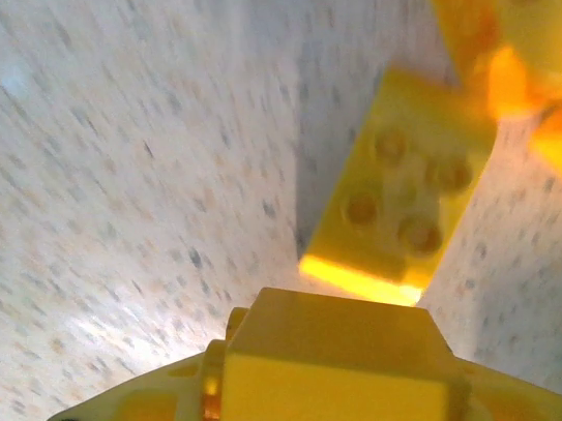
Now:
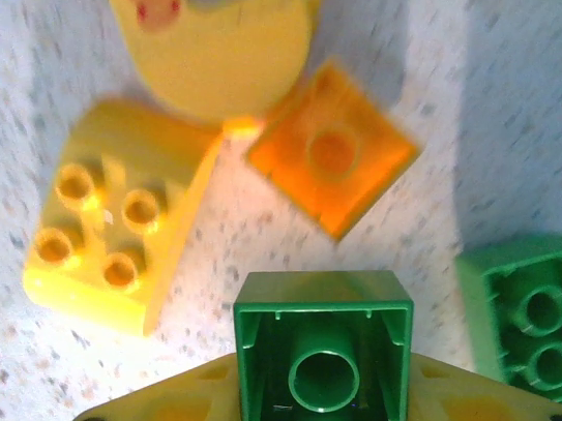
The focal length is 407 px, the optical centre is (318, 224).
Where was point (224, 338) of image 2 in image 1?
[464, 316]
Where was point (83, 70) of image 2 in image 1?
[353, 38]
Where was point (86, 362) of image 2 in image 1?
hidden
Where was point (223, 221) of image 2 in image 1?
[477, 197]
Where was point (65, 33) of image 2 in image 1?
[339, 0]
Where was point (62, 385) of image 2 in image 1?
hidden
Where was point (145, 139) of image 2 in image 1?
[448, 105]
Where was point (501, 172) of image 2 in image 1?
out of view
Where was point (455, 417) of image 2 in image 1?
on the gripper
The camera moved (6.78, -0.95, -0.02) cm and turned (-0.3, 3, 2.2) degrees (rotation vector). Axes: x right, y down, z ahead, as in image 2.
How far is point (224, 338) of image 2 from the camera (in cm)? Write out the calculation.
In image 1: (464, 316)
Lens distortion: small
Without the rotation = (464, 316) rotated by (0.3, -3, -2.2) degrees = (444, 307)
Parallax in x = 444 − 224 = 220 px
Pixels from centre = 444 − 318 = 126 px
Depth = (focal length × move right − pixels from centre × move ahead) ÷ parallax = (407 × 6.78 − 126 × (-0.02)) ÷ 220 = (2759.46 − (-2.52)) ÷ 220 = 2761.98 ÷ 220 = 12.6 cm
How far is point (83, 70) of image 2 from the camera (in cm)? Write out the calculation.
In image 1: (353, 38)
Lens distortion: small
Without the rotation = (353, 38) rotated by (0.3, -3, -2.2) degrees = (324, 35)
Parallax in x = 324 − 83 = 241 px
Pixels from centre = 324 − 318 = 6 px
Depth = (focal length × move right − pixels from centre × move ahead) ÷ parallax = (407 × 6.78 − 6 × (-0.02)) ÷ 241 = (2759.46 − (-0.12)) ÷ 241 = 2759.58 ÷ 241 = 11.5 cm
